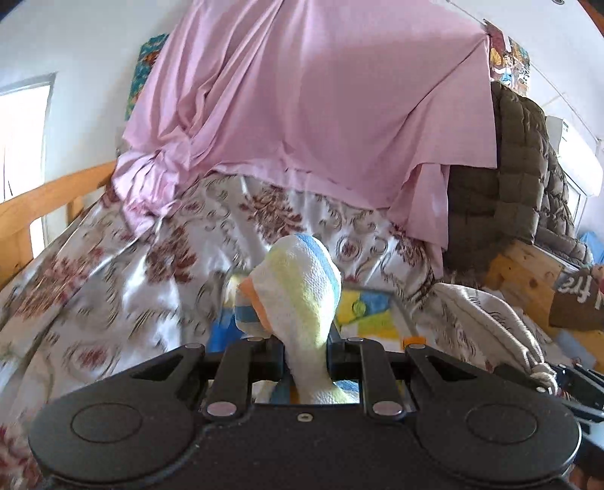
how far away is pixel (157, 187) from the floral satin bedspread at (113, 287)
In cm, please. Leave out the unit.
Answer: 38.6
depth from camera for pixel (279, 332)
In cm, please. Leave out the unit.
Answer: 11.5
